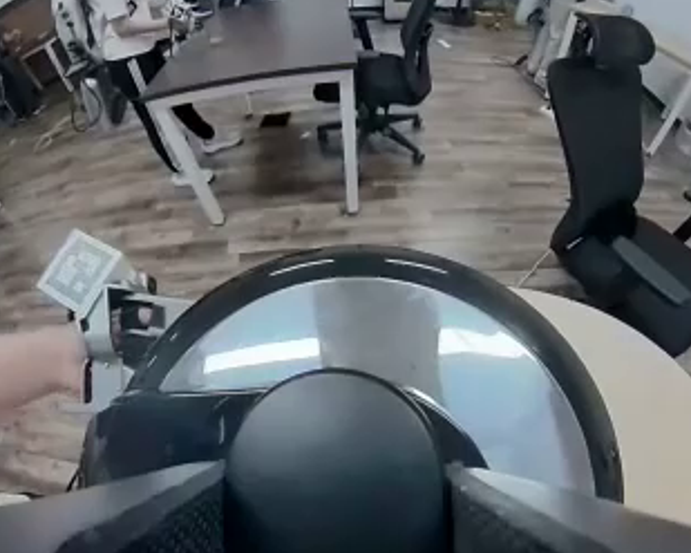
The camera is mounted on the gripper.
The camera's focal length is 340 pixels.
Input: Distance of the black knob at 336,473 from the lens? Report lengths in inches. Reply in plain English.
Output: In this image, the depth of the black knob at 336,473 is roughly 3.3 in.
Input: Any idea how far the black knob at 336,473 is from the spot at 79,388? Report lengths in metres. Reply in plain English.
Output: The segment joining the black knob at 336,473 and the spot at 79,388 has a length of 0.295 m.
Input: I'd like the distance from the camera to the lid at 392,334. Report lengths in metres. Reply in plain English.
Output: In this image, the depth of the lid at 392,334 is roughly 0.129 m.
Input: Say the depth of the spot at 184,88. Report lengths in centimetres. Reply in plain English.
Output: In camera coordinates, the spot at 184,88 has a depth of 107.0 cm.
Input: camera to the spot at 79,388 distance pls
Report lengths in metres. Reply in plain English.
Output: From the viewpoint of this photo, the spot at 79,388 is 0.248 m away.
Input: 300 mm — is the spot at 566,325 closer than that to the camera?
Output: no
